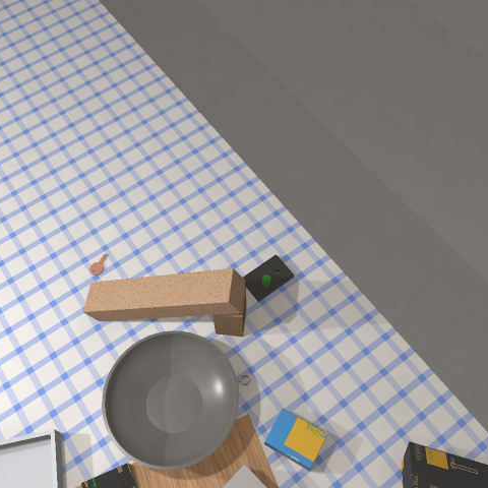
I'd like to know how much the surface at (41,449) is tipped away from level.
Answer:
0°
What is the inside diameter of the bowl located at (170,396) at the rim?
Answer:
18.6 cm
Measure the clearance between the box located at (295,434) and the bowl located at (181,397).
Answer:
5.1 cm
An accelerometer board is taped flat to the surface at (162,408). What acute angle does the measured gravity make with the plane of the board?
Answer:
90°
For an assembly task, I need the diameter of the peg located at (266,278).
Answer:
1.4 cm
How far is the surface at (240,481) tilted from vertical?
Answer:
90°
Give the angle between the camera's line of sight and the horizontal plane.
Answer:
62°
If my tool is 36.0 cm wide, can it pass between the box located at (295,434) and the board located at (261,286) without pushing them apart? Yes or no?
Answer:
no
